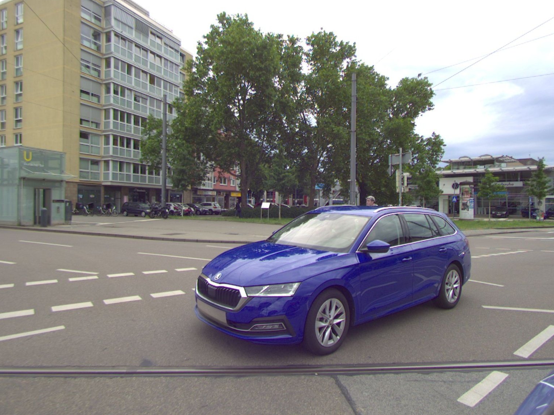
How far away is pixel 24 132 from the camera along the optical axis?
36.9m

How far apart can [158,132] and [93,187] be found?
935cm

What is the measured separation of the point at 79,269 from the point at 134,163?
3850 cm

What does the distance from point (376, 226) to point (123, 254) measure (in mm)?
7586

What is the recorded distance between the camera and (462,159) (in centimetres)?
6993

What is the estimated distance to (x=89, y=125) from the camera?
122ft

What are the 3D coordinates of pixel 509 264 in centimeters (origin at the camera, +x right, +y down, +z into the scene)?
(605, 142, 969)

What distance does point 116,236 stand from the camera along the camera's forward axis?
1554 centimetres

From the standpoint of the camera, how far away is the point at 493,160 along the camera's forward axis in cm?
7289

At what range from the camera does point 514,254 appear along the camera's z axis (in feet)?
39.2

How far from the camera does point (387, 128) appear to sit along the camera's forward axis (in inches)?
1655

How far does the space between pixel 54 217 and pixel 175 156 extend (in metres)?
14.4

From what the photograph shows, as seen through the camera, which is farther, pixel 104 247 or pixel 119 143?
pixel 119 143

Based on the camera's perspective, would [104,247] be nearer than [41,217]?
Yes

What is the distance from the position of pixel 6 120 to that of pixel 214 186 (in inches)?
1131

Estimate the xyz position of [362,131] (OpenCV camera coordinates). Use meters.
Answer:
(8.82, -7.58, 37.78)

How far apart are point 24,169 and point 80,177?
18501 millimetres

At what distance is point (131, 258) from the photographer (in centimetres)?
919

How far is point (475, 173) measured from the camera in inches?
2572

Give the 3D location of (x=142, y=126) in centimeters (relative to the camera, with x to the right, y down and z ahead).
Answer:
(-1602, -926, 4223)

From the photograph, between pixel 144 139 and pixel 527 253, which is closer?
pixel 527 253

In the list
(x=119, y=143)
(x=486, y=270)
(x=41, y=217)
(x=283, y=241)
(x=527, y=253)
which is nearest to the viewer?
(x=283, y=241)

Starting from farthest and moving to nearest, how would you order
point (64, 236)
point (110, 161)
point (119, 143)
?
point (119, 143)
point (110, 161)
point (64, 236)
